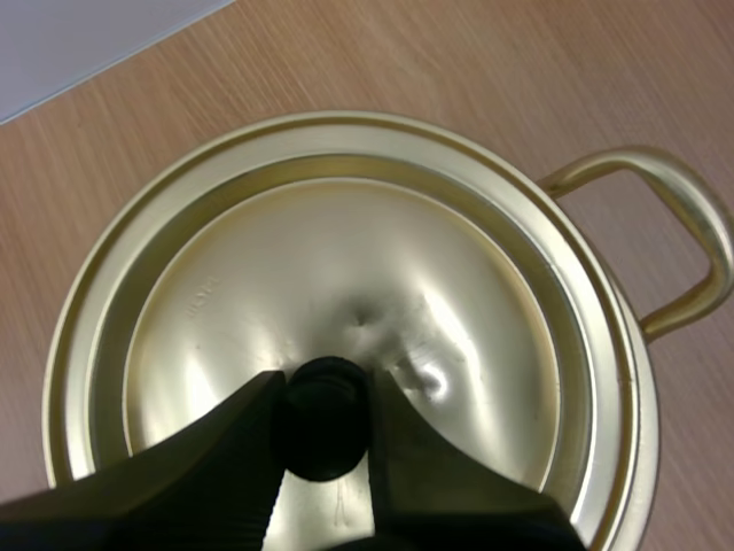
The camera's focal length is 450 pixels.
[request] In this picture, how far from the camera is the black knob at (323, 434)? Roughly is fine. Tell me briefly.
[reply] Roughly 4 inches.
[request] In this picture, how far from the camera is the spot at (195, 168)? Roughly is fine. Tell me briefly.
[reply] Roughly 6 inches.
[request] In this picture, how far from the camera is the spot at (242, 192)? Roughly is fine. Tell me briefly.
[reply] Roughly 6 inches.
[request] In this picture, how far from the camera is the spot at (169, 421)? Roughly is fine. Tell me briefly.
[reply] Roughly 6 inches.
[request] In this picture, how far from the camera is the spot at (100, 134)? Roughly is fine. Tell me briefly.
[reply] Roughly 9 inches.
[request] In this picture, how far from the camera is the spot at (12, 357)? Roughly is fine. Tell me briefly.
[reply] Roughly 8 inches.
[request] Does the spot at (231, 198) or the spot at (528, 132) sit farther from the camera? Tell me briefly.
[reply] The spot at (528, 132), by depth.
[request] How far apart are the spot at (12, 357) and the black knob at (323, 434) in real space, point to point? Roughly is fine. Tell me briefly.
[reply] Around 8 inches, point to point.
